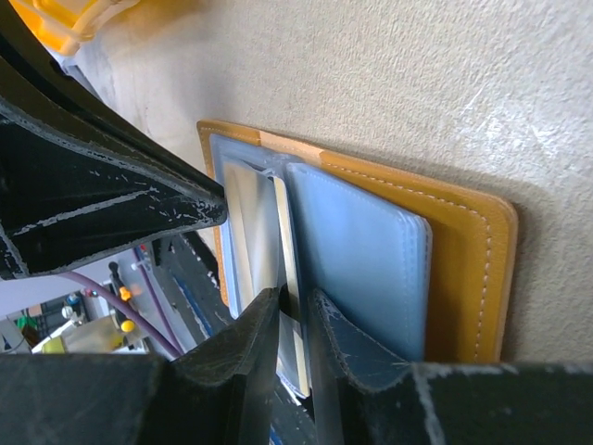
Operator: Relative to the camera, is the credit card at pixel (285, 245) farther off than the surface at (529, 164)?
Robot: Yes.
Operator: What's the camera's distance to the surface at (541, 171)? (Unit: meters) Number only.
Robot: 0.07
Operator: please estimate depth for the surface at (568, 103)
(Unit: meters) Number only.
Robot: 0.06
Operator: Please give distance of the credit card at pixel (285, 245) from the surface at (379, 313). (Unit: meters) Number only.
Robot: 0.05
Operator: Is the surface at (331, 133) set back farther from the camera than the surface at (270, 200)?
Robot: No.
